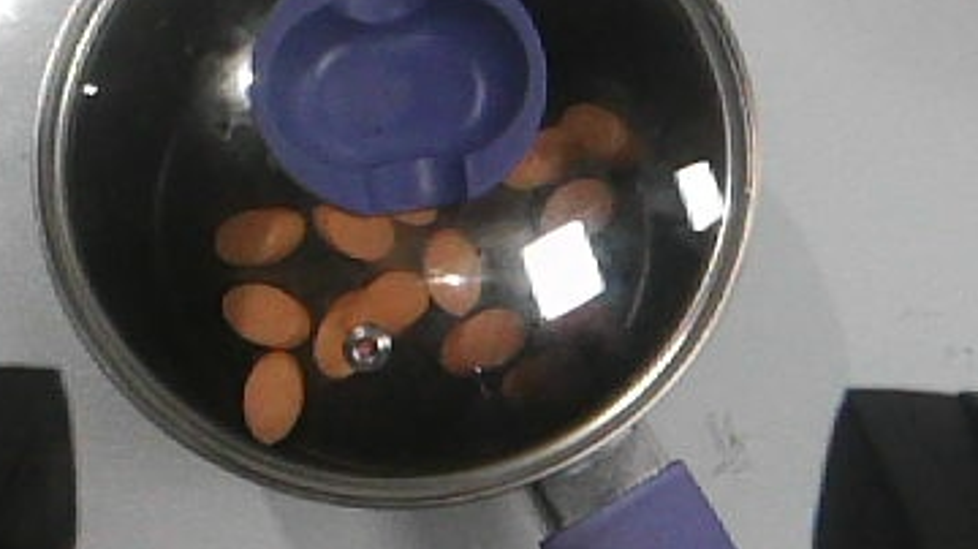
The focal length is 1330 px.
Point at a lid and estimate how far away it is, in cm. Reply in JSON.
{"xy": [397, 115], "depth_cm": 27.3}
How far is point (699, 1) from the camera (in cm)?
32.2
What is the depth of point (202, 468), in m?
0.380
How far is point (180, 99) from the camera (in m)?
0.321
